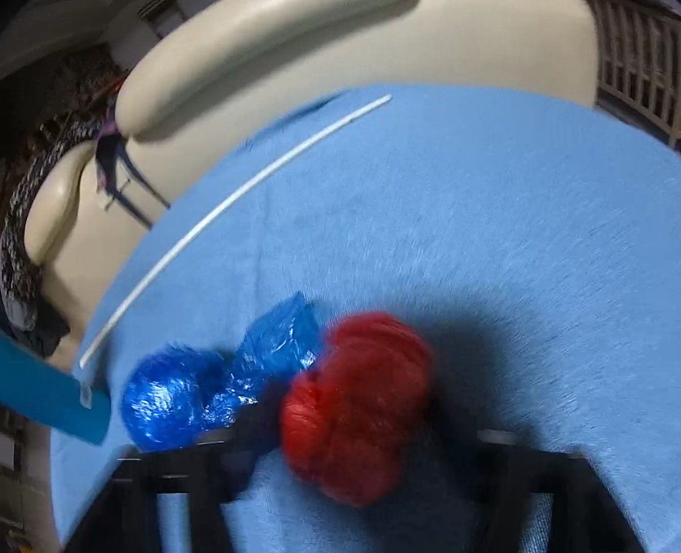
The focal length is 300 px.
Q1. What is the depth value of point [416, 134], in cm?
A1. 26.1 centimetres

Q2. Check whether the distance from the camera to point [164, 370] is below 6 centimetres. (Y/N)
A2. N

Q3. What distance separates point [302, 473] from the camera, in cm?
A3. 8.2 centimetres

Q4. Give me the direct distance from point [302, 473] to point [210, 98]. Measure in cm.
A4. 47.7 centimetres

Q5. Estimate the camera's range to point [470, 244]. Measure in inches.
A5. 6.5 inches

